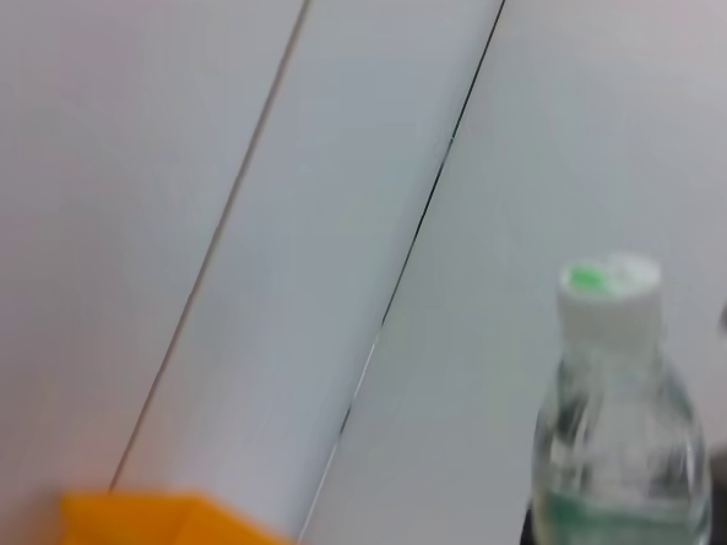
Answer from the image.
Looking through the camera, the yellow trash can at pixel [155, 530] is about 55.4 cm away.
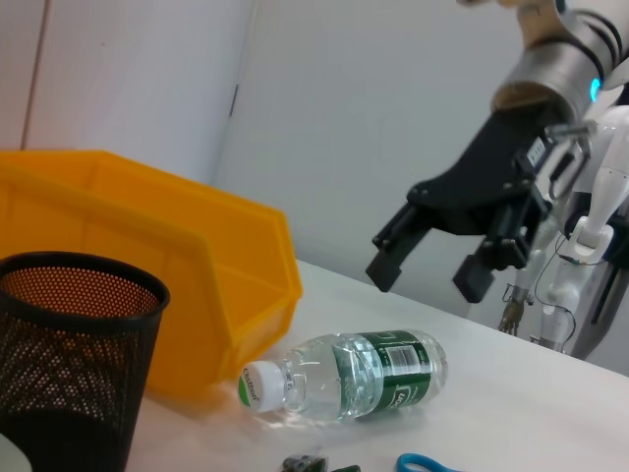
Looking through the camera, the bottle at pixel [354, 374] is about 41.9 cm away.
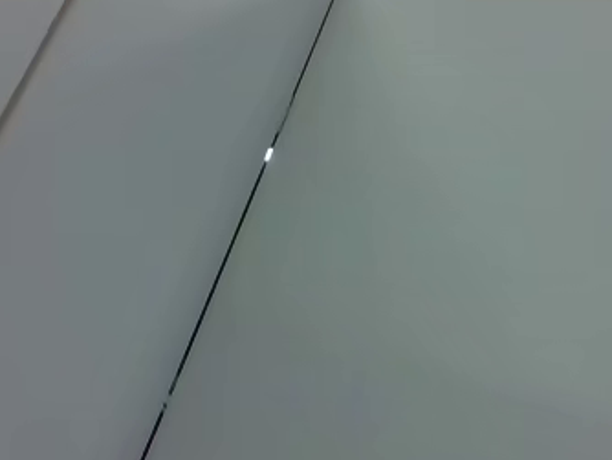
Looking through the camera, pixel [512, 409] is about 91.8 cm away.
